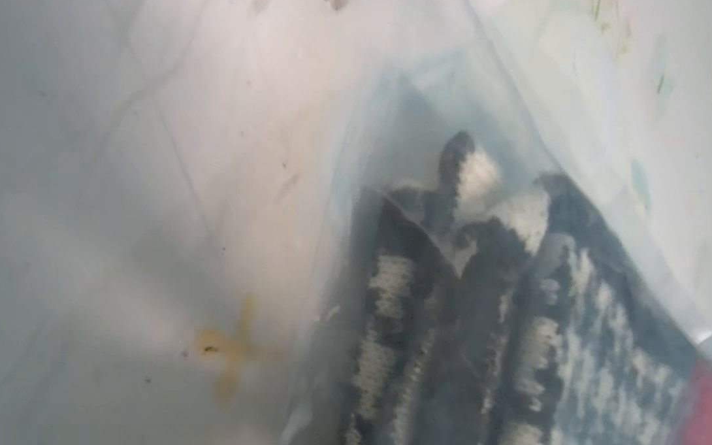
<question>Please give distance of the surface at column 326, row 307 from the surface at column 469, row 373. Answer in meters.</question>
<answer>approx 0.038 meters</answer>
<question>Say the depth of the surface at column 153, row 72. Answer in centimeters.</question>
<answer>About 8.4 centimeters.</answer>
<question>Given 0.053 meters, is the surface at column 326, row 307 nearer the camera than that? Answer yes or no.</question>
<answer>no</answer>
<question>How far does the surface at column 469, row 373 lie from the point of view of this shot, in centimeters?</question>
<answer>Roughly 11.3 centimeters.</answer>
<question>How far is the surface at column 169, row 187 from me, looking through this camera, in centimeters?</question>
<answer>8.6 centimeters.</answer>
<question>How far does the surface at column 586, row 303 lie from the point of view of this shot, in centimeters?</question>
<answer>Its depth is about 13.6 centimeters.</answer>
